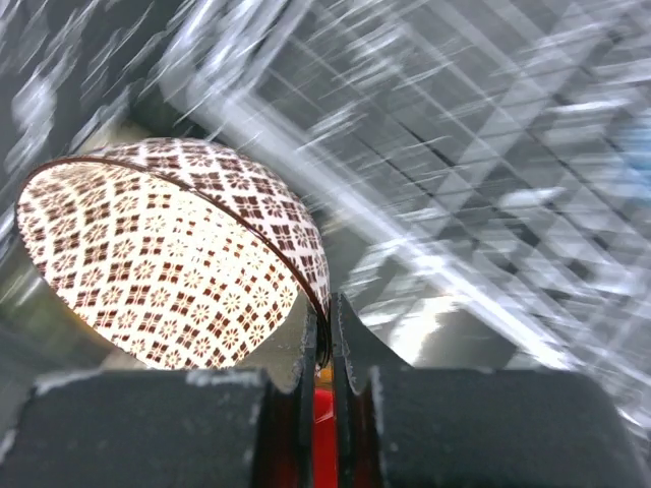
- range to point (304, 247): 4.8 inches
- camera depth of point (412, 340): 15.0 inches
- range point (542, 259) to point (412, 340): 5.6 inches
